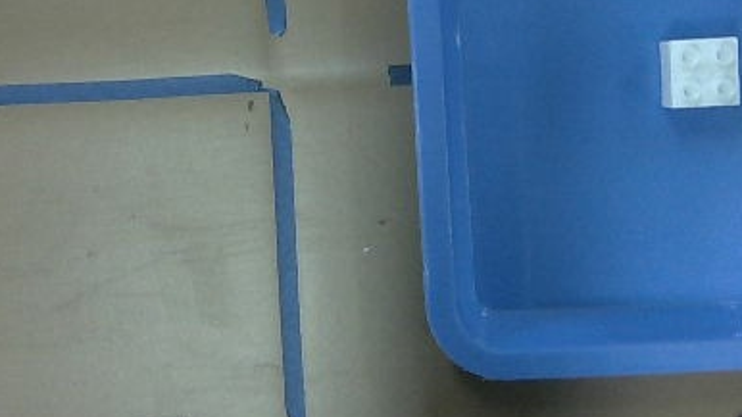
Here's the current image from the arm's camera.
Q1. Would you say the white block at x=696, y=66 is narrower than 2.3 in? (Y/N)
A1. Y

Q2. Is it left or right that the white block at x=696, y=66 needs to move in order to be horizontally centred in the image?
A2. left

